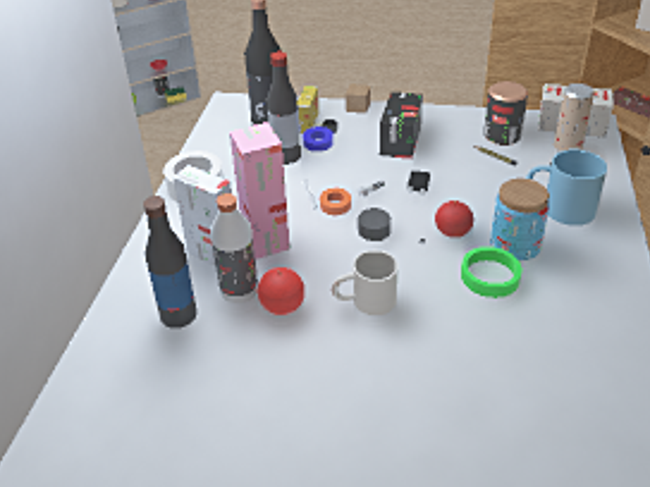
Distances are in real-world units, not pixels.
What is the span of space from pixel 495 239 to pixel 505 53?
1.152 m

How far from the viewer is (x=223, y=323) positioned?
3.756 ft

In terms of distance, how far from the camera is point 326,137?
1490 mm

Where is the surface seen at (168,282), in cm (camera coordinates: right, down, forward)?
(-23.3, 5.7, 107.1)

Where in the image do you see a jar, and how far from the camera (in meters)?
(519, 218), 1.168 meters

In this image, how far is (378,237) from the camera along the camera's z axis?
127.2 centimetres

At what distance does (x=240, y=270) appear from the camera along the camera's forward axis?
113.1 centimetres

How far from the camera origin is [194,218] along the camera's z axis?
3.899 ft

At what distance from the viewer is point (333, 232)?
1297 mm

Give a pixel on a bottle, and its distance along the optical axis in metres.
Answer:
[168,268], 1.053 metres

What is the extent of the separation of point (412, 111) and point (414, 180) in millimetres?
157

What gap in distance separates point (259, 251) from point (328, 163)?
0.985ft

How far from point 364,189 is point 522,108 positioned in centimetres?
35.8

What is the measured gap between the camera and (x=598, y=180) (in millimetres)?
1236

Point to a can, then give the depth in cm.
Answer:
(505, 113), 142.6 cm

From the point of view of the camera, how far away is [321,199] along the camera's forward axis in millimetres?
1338

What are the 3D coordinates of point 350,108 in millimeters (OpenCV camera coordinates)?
(56, -302, 1589)
